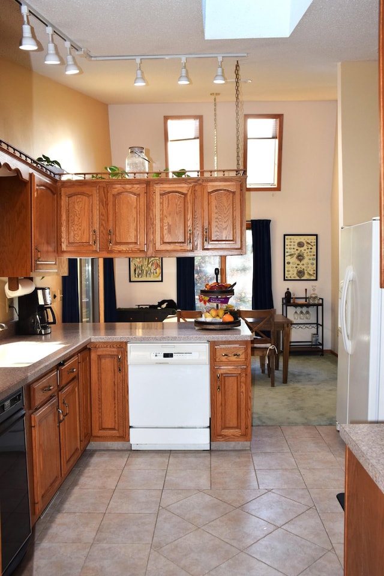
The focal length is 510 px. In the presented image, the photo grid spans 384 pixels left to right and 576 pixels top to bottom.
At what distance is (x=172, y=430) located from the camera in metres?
4.01

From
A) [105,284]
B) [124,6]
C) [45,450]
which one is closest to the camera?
[45,450]

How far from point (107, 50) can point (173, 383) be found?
3122 millimetres

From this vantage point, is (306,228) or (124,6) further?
(306,228)

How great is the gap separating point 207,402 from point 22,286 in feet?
5.51

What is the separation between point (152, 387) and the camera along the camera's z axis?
399cm

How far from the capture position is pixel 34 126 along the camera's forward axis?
471 cm

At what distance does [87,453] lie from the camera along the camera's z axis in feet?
13.1

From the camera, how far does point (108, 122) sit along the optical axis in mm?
7871

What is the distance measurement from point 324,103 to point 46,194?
17.8ft

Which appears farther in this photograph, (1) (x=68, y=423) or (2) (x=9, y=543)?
(1) (x=68, y=423)

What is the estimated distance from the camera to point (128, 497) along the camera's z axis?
10.6ft

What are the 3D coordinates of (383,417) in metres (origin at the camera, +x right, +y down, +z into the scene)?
(1.29, 0.88, 3.43)

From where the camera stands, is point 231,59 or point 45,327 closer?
point 45,327

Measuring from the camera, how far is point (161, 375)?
13.1 ft

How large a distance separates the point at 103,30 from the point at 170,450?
3.50 meters

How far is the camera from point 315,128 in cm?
797

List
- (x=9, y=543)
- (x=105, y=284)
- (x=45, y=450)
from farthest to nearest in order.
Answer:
(x=105, y=284) > (x=45, y=450) > (x=9, y=543)

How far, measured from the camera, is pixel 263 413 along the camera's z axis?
5074 millimetres

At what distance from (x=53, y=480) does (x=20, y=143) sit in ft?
9.22

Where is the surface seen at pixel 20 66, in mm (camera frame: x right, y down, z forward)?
(-1523, -1964, 4504)

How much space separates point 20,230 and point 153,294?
4941mm

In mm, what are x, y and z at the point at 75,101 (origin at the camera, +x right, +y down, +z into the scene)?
(-1399, -2245, 6129)
